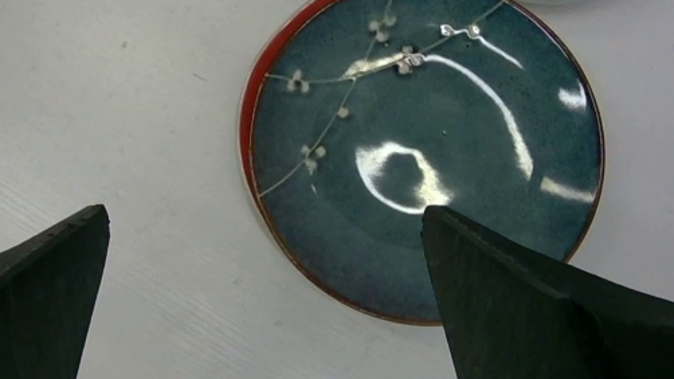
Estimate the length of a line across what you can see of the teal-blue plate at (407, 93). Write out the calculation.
Physical size ~ 21.5 cm
Edge pixels: (262, 214), (576, 62)
Size in pixels = sqrt((576 - 262)**2 + (214 - 62)**2) = 349 px
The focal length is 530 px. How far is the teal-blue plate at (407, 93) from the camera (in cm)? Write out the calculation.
Depth = focal length * physical size / size in pixels = 530 * 21.5 / 349 = 32.7 cm
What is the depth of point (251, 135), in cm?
33.3
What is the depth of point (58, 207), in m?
0.375
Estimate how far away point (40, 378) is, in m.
0.106
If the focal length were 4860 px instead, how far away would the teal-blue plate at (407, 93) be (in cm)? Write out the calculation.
Depth = focal length * physical size / size in pixels = 4860 * 21.5 / 349 = 299.4 cm
